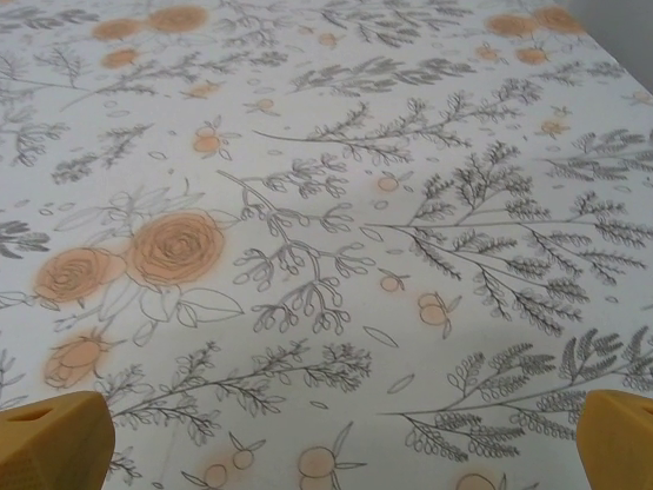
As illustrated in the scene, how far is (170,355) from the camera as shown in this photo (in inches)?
6.48

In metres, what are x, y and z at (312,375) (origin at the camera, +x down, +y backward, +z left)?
(0.044, -0.158, 0.005)

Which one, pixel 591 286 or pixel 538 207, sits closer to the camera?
pixel 591 286

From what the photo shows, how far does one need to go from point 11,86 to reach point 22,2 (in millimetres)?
113

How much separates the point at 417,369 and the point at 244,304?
0.223 ft

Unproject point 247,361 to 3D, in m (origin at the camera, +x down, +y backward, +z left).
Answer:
(0.040, -0.162, 0.027)

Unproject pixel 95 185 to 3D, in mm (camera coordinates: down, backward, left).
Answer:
(-28, -220, 108)

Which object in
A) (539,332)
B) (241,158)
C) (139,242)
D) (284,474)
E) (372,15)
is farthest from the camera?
(372,15)

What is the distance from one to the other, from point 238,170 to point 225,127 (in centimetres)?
3.5

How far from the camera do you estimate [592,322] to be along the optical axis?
16.6cm

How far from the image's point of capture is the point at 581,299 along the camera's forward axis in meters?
0.172

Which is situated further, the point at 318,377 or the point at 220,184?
the point at 220,184

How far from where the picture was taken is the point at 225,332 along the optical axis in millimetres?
169

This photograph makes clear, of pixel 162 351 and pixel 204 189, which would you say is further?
pixel 204 189

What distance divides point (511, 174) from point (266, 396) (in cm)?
14.9

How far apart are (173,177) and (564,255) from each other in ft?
0.580

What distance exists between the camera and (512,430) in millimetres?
144

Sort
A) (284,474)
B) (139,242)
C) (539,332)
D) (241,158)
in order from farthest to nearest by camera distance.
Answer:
(241,158) > (139,242) > (539,332) > (284,474)

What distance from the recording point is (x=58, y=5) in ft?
1.108

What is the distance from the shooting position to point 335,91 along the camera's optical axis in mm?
261

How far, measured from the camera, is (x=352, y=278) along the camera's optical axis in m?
0.182

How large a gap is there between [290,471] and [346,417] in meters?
0.024

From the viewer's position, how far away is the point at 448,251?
189 millimetres
